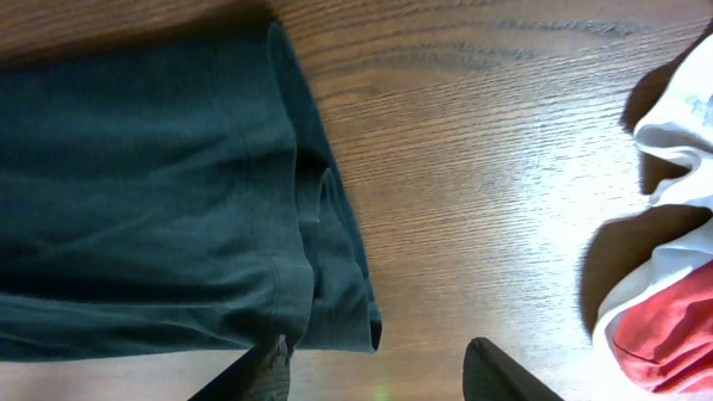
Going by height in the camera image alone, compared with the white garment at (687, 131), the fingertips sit lower.
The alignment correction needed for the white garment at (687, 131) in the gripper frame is 122 mm right and 38 mm up.
